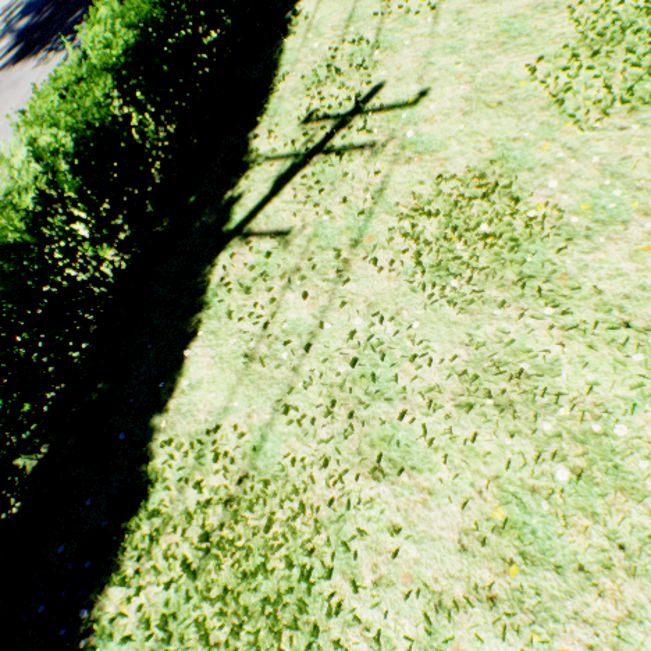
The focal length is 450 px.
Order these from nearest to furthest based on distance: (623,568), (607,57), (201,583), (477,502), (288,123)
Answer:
(623,568), (477,502), (201,583), (607,57), (288,123)

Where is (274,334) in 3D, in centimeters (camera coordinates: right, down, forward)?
(-58, 11, 541)

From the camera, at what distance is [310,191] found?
21.2 feet

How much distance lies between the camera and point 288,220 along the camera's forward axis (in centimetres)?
635

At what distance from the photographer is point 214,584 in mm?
4176

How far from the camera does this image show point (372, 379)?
4.41 metres

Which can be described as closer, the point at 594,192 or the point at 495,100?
the point at 594,192

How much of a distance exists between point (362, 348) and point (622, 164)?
3.27 metres

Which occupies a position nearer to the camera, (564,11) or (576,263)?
(576,263)

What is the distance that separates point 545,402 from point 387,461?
1.47 meters

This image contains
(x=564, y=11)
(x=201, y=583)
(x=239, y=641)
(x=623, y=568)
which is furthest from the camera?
(x=564, y=11)

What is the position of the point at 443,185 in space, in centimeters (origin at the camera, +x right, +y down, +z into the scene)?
(144, -169, 534)

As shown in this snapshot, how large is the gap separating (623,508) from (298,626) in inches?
108

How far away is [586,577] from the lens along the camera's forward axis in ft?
9.56

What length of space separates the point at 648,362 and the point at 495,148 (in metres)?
3.12

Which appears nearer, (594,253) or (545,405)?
(545,405)

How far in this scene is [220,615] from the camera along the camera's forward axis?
3.99 meters

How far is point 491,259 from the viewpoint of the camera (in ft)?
14.6

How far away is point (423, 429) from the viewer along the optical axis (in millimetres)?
3921

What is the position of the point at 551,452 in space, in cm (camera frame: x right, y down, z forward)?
(177, 100, 330)

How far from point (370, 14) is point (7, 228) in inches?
270

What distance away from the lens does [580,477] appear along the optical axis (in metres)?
3.19

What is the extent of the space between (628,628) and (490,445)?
58.0 inches
